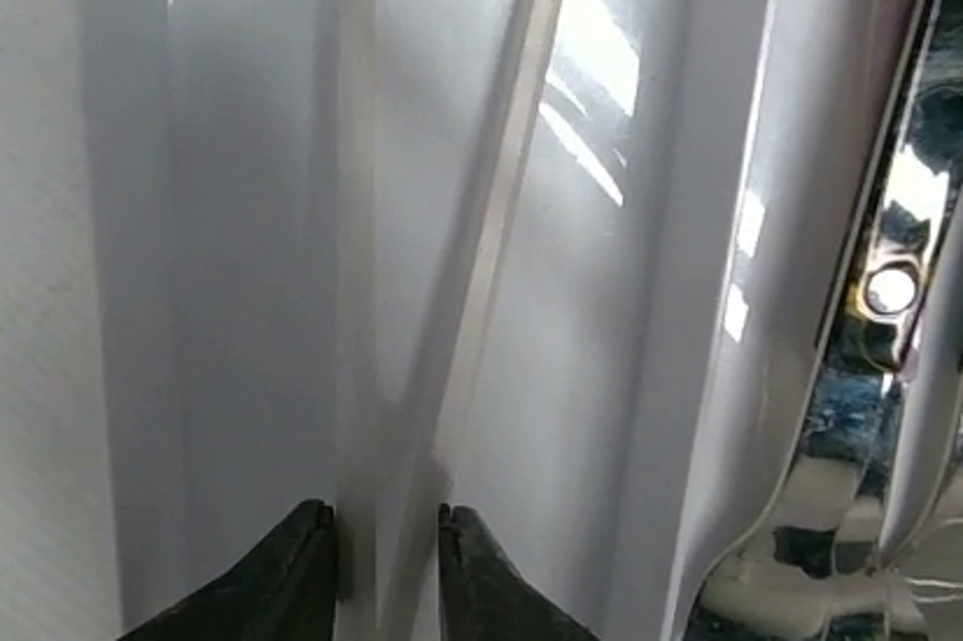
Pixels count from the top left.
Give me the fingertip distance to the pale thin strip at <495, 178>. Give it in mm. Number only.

57

